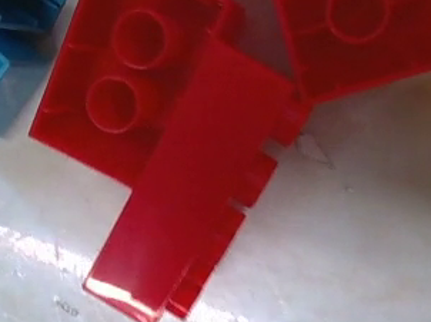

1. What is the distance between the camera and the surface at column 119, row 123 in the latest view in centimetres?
13.1
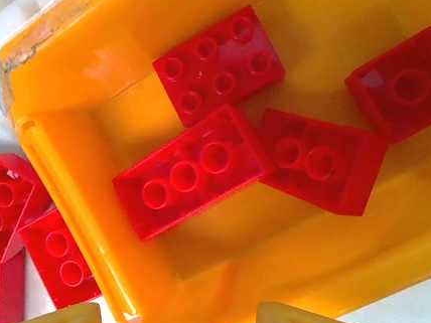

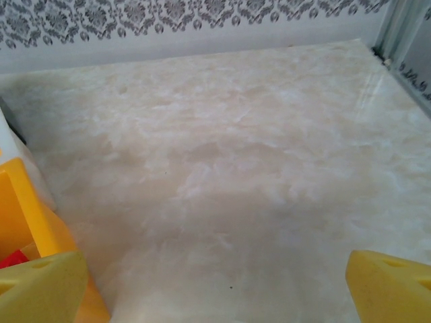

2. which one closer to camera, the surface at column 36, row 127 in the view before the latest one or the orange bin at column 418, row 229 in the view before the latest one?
orange bin at column 418, row 229 in the view before the latest one
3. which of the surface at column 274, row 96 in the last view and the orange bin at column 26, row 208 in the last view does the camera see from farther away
surface at column 274, row 96 in the last view
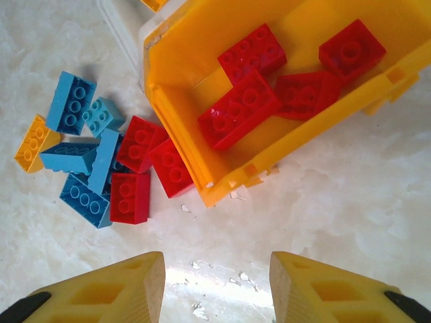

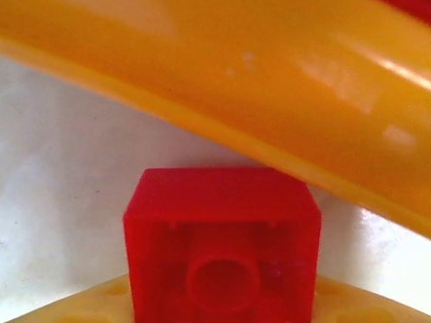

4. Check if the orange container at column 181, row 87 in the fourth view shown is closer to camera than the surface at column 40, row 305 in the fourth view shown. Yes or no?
no
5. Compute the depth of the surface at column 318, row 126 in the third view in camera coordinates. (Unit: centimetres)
30.0
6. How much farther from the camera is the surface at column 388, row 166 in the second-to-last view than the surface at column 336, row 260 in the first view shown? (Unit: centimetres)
5.0
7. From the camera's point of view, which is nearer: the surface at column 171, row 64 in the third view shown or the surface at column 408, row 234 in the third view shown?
surface at column 408, row 234 in the third view shown
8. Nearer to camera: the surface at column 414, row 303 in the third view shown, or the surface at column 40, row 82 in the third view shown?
surface at column 414, row 303 in the third view shown
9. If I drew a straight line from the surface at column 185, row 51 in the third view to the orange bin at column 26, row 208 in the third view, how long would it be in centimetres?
35.9
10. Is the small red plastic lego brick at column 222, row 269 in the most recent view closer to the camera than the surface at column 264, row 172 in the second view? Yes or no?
yes
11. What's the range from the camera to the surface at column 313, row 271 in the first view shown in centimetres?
14.8
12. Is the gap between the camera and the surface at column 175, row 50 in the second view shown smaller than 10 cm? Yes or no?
no
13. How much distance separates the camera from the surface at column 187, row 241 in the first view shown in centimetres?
12.1
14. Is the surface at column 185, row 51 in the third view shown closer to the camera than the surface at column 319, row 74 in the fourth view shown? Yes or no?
no
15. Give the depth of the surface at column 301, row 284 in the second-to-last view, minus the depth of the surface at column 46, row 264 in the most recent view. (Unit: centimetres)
-2.9
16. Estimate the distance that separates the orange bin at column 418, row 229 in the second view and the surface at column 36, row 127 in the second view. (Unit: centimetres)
14.2
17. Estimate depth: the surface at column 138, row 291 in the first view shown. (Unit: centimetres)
12.6
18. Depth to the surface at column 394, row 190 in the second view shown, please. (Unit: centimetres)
17.1
